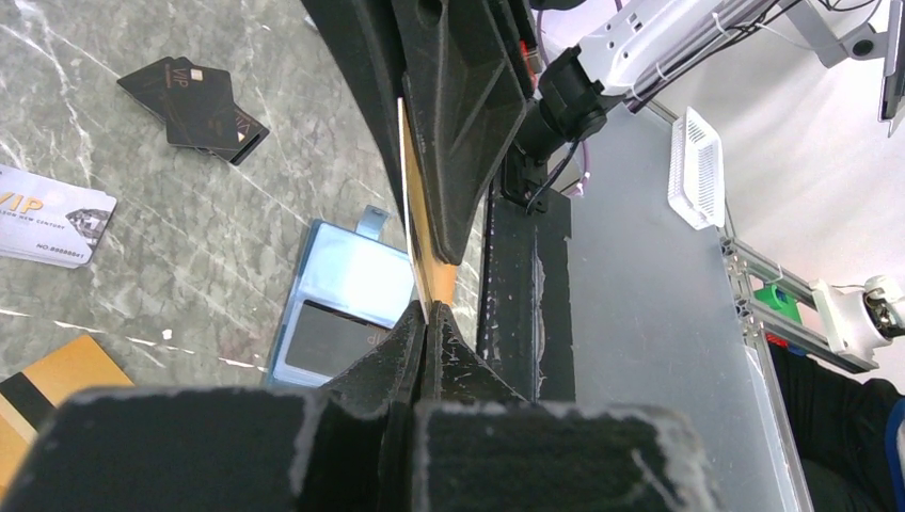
Prompt: If I slice the image with a vertical cut through the gripper, which piece, right or left, would not contain the dark card near [199, 107]?
Response: Right

Prompt: If a tag for the gripper must sit beside it facing away from the white VIP card near [54, 213], should it go on the gripper's left or right side?
Response: Right

Prompt: When the white VIP card near [54, 213] is spotted before the dark card near [199, 107] during a straight side-to-side glance across the photo, toward which side, right or left, is the glance moving?
Response: Right

